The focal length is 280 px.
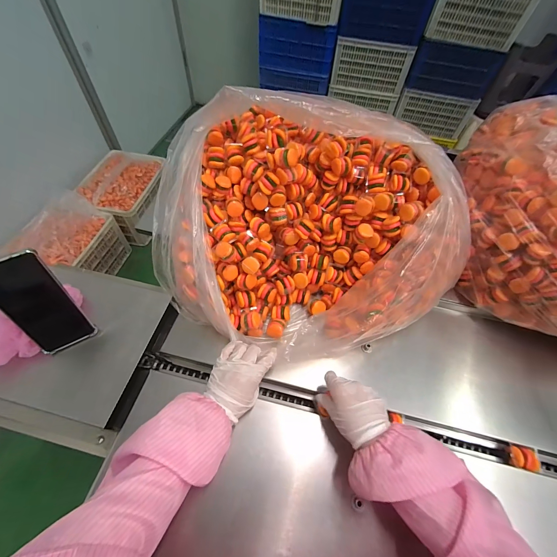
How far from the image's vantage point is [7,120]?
119.0 centimetres

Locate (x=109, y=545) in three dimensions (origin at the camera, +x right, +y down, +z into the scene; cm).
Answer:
(-16.4, 25.9, 26.8)

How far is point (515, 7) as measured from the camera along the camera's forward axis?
133.2 centimetres

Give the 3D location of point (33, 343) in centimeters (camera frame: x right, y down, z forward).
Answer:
(-38.2, 10.2, 43.1)

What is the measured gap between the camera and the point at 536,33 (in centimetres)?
158.2

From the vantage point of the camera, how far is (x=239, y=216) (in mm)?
505

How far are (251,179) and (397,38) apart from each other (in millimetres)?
1731

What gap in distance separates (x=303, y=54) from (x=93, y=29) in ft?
3.715

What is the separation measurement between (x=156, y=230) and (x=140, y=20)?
5.808 feet

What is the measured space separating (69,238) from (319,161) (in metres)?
1.204

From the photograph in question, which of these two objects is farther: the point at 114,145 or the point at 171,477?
the point at 114,145

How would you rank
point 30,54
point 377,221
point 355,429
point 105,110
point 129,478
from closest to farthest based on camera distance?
point 129,478 < point 355,429 < point 377,221 < point 30,54 < point 105,110

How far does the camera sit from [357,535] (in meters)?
0.366

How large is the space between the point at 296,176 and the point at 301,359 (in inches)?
12.74

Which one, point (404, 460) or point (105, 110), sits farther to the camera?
point (105, 110)

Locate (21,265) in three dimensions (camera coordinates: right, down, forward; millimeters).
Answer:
(-348, -18, 374)

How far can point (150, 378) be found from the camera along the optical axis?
46.7 centimetres

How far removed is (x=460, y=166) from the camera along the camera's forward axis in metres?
0.584

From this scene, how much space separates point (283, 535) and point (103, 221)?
1436 mm

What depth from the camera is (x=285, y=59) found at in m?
1.768

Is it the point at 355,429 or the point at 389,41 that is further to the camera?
the point at 389,41

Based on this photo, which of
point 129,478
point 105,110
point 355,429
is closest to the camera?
point 129,478

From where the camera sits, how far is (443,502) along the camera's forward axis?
304mm
